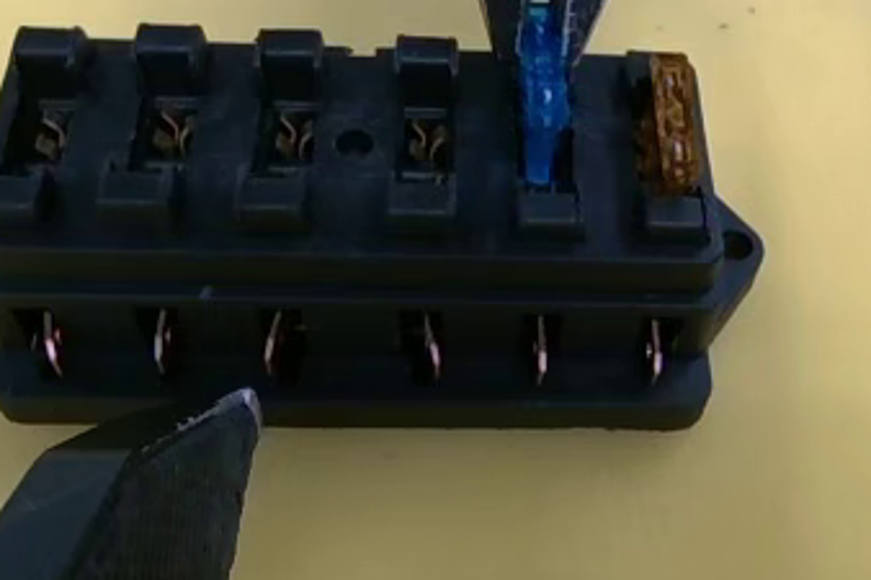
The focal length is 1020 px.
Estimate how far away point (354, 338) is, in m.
0.13
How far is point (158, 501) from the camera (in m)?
0.08
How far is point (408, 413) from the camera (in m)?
0.14
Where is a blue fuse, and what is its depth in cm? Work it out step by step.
Location: (545, 99)
Endpoints: (539, 3), (548, 186)
Size in the image = sqrt((548 - 539)^2 + (186 - 3)^2) = 183 px
Physical size: about 2.2 cm
Distance = focal length * physical size / size in the image = 1020 * 2.2 / 183 = 12.3 cm
